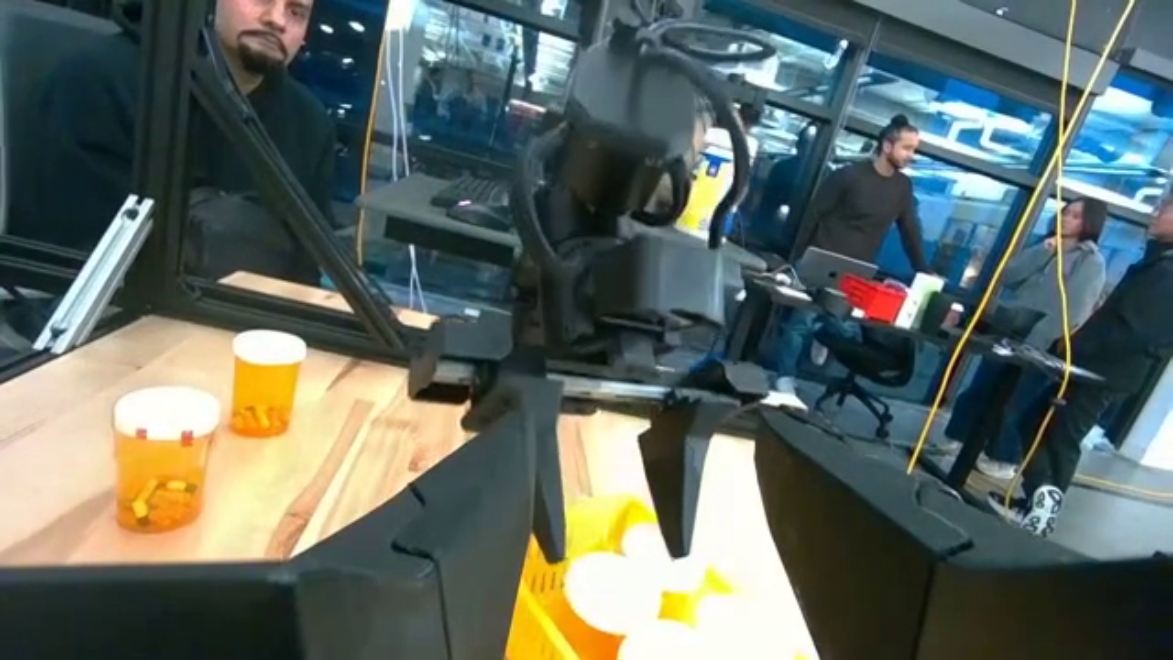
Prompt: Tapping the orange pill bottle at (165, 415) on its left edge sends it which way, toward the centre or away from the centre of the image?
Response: toward the centre

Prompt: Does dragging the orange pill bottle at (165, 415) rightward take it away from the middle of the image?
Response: no

